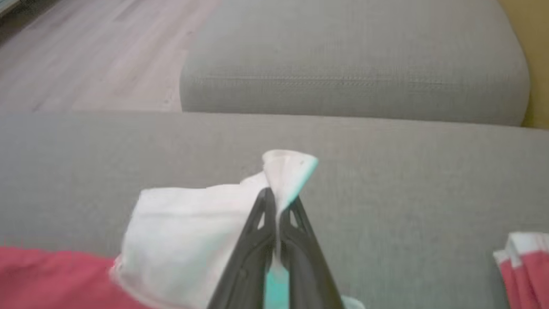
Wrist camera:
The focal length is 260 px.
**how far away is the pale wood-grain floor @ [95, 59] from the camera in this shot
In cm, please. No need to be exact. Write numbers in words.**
One hundred twenty-seven centimetres.

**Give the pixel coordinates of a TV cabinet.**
Not in view.

